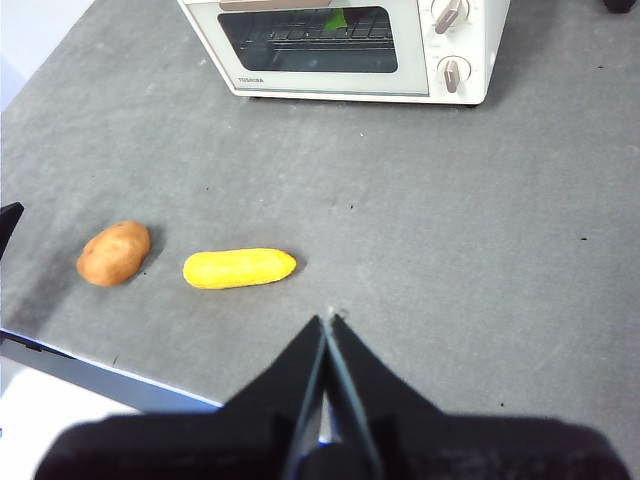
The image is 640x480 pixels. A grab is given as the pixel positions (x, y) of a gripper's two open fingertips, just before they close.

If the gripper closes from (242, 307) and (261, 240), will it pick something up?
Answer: Yes

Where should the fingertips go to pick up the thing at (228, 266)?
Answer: [[232, 306], [233, 244]]

